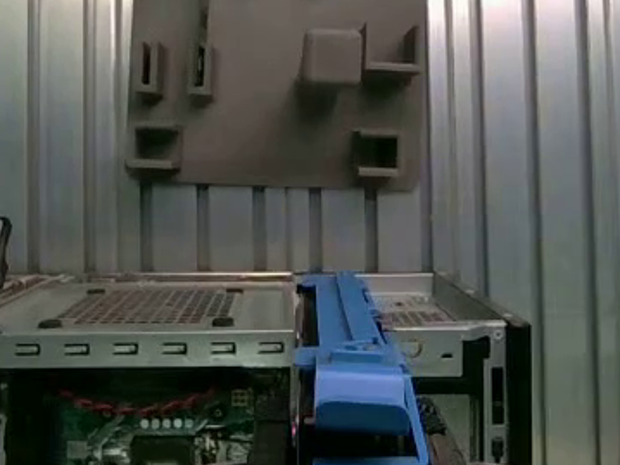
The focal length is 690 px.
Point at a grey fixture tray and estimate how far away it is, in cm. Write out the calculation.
Location: (280, 9)
Edges: (133, 28), (425, 39)
Size in the image = sqrt((425 - 133)**2 + (39 - 28)**2) = 292 px
Physical size ~ 20.2 cm
Depth = focal length * physical size / size in the image = 690 * 20.2 / 292 = 47.7 cm
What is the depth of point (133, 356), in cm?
31.0
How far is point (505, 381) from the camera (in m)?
0.320
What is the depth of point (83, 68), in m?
0.482
